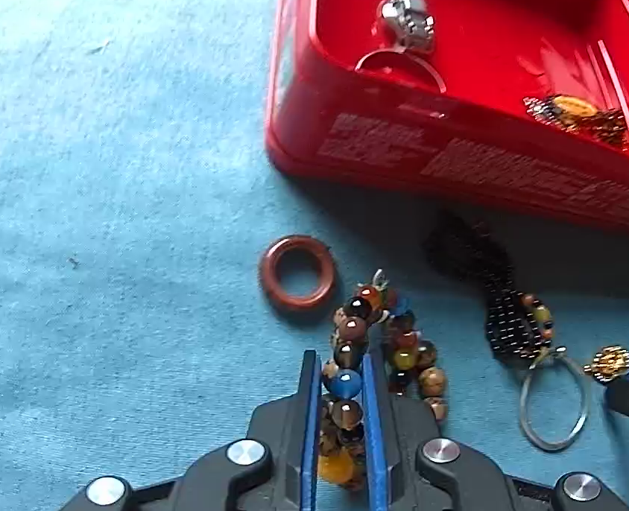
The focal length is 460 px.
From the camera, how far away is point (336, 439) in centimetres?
12.4

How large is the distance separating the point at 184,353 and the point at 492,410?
0.131 m

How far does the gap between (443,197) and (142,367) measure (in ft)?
0.482

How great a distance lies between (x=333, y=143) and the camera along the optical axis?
0.540ft

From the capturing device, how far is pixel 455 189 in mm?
195

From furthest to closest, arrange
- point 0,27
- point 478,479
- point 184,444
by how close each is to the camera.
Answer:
1. point 0,27
2. point 184,444
3. point 478,479

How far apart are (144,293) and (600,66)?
35.6cm

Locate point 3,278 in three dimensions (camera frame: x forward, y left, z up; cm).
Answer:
(14.5, 11.9, -1.0)

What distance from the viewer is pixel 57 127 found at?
167 mm

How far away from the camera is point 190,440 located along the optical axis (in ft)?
0.487

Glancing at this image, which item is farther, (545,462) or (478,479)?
(545,462)

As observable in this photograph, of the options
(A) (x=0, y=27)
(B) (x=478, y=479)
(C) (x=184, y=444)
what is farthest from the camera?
(A) (x=0, y=27)

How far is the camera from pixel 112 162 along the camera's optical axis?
0.558ft

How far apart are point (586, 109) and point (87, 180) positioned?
0.278 meters

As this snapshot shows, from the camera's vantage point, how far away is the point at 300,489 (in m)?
0.073

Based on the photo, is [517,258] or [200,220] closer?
[200,220]

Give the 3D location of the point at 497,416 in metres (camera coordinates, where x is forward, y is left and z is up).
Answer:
(0.182, -0.080, -0.072)

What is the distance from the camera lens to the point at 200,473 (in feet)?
0.239

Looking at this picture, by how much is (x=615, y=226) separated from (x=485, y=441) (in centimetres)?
15.3

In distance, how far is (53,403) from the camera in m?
0.138

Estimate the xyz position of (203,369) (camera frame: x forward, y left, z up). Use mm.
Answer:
(158, 40, -41)

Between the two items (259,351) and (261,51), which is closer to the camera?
(259,351)
